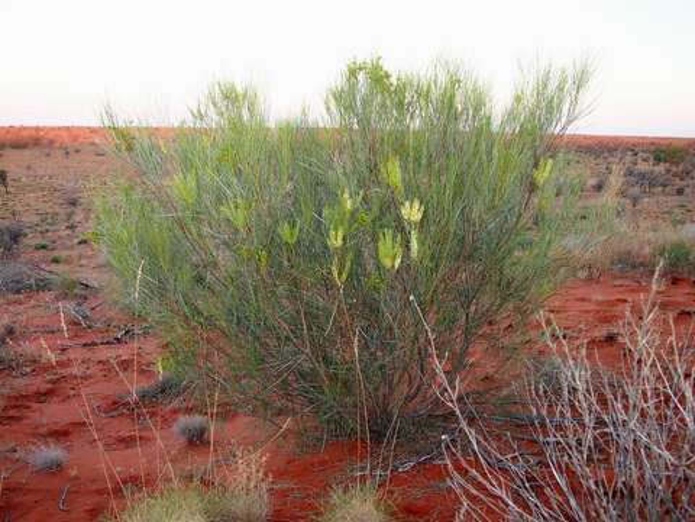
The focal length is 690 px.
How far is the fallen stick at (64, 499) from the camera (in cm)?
424.2
